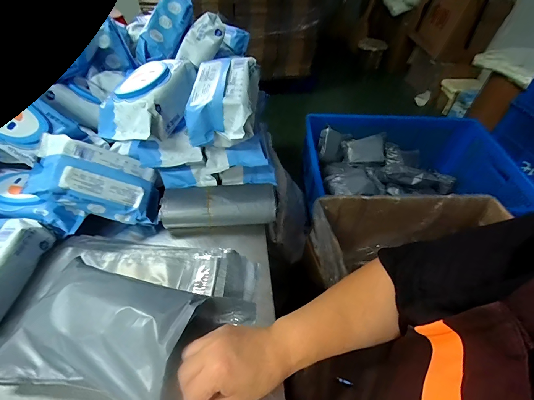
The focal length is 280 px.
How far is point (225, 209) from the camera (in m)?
0.491
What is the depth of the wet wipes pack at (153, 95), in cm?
45.9
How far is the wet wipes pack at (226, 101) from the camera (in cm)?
47.2
